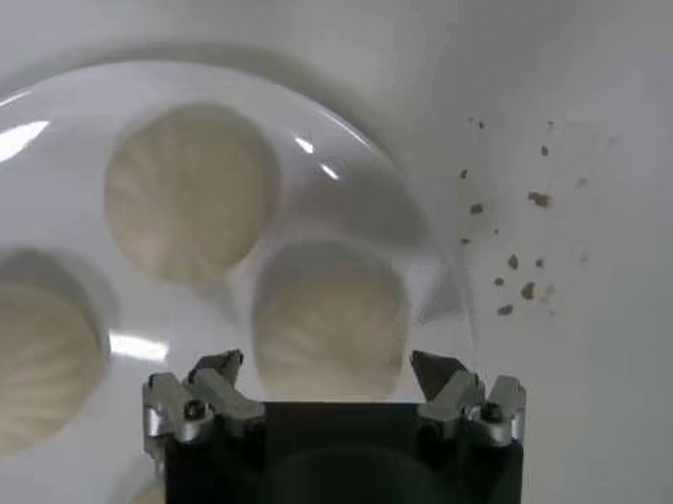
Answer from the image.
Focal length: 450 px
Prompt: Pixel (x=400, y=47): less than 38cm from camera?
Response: Yes

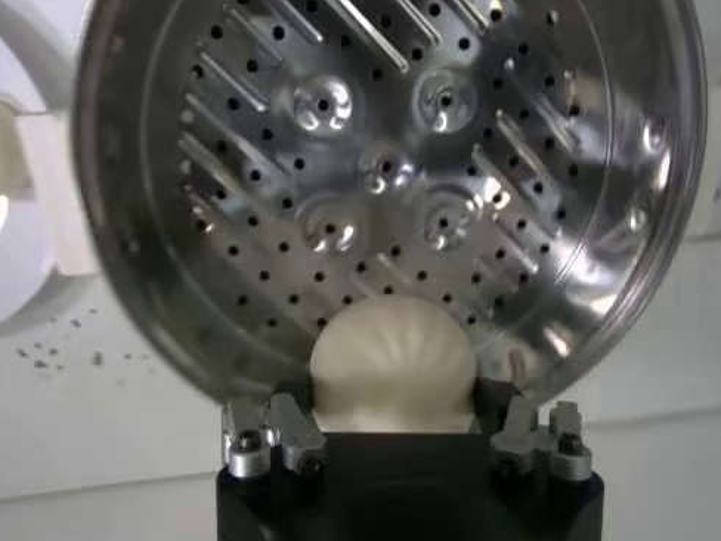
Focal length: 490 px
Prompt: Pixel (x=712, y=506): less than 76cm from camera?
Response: Yes

